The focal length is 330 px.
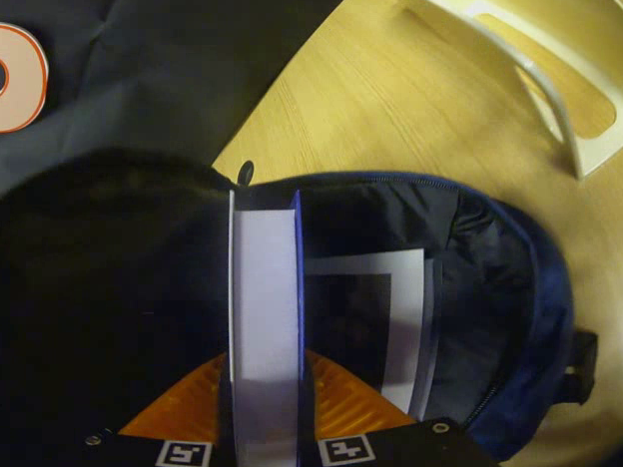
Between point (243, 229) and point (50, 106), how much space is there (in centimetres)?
47.8

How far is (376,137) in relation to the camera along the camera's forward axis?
310mm

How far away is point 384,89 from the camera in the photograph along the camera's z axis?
0.304 metres

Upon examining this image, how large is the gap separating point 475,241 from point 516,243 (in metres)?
0.029

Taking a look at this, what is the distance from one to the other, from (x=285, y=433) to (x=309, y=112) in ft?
1.345

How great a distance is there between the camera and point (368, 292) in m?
0.223

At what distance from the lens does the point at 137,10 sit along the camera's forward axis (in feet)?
0.873

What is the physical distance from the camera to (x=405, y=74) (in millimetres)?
282

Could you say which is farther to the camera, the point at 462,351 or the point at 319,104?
the point at 319,104

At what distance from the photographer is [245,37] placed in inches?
15.03

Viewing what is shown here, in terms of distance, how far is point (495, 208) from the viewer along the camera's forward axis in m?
0.167

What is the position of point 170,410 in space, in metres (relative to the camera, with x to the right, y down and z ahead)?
(-0.045, 0.070, 0.086)

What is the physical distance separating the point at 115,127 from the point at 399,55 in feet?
1.515

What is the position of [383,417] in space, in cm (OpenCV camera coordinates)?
(2.7, 6.7, 8.6)

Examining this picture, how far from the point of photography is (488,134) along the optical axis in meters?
0.213

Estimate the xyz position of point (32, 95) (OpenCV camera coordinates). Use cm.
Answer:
(-41.3, -24.3, 29.9)

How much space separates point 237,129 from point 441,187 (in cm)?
49.0

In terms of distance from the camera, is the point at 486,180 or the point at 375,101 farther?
the point at 375,101

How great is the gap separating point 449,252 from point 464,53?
0.208 metres

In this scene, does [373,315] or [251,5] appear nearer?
[373,315]

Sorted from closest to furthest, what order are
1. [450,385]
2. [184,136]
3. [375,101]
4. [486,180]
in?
[450,385]
[486,180]
[375,101]
[184,136]

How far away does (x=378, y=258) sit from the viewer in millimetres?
221

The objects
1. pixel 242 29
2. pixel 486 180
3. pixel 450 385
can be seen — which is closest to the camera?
pixel 450 385
